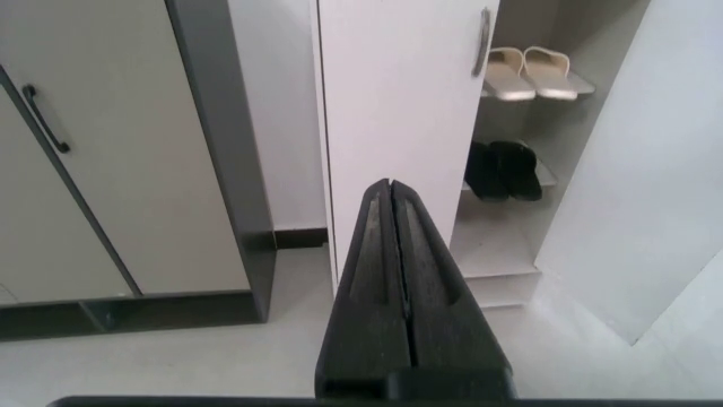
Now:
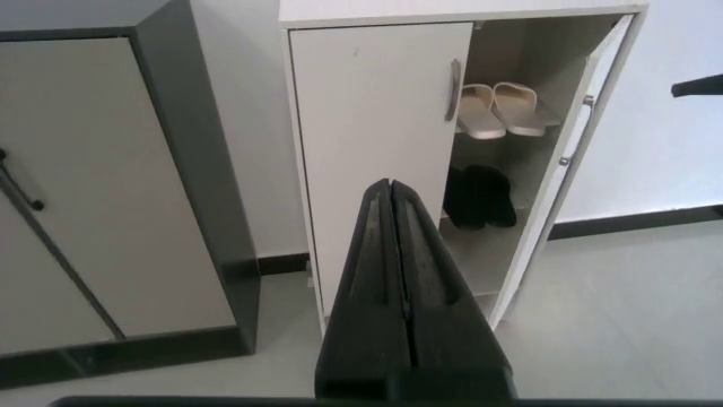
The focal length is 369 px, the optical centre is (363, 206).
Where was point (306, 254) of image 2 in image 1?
[324, 229]
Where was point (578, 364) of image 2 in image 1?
[602, 354]
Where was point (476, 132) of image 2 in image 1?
[503, 93]
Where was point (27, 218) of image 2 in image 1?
[52, 159]
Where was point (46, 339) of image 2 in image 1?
[68, 291]
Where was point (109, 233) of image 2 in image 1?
[130, 182]
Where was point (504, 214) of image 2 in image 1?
[529, 188]
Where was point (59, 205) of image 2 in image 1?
[84, 150]
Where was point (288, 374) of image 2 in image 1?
[300, 344]
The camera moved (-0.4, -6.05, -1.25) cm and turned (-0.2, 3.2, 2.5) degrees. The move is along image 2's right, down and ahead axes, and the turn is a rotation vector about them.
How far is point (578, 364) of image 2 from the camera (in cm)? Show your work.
Match in image 1: (602, 354)
Lens distortion: small
With the camera's turn undone = (602, 354) rotated by (0.2, -3.2, -2.5) degrees = (579, 338)
Shift in y = 338 - 364 = -26 px
Pixels from centre = 338 - 206 = 132 px
Depth = (focal length * move down - pixels from centre * move ahead) / shift = (369 * (-6.05) - 132 * (-1.25)) / (-26) = (-2232.45 - (-165)) / (-26) = -2067.45 / (-26) = 79.5 cm
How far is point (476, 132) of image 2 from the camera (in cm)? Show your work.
Match in image 1: (503, 93)
Lens distortion: small
With the camera's turn undone = (503, 93) rotated by (0.2, -3.2, -2.5) degrees = (475, 88)
Shift in y = 88 - 132 = -44 px
Pixels from centre = 88 - 206 = -118 px
Depth = (focal length * move down - pixels from centre * move ahead) / shift = (369 * (-6.05) - (-118) * (-1.25)) / (-44) = (-2232.45 - 147.5) / (-44) = -2379.95 / (-44) = 54.1 cm
